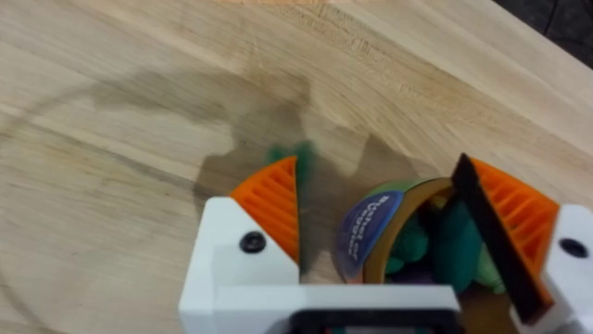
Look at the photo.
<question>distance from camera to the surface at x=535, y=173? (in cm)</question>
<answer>The surface at x=535, y=173 sits about 31 cm away.</answer>
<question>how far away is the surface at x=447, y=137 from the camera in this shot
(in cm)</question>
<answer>Approximately 29 cm.</answer>
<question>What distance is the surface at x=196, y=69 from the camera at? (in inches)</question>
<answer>About 9 in.</answer>
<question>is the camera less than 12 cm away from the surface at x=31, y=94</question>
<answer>no</answer>
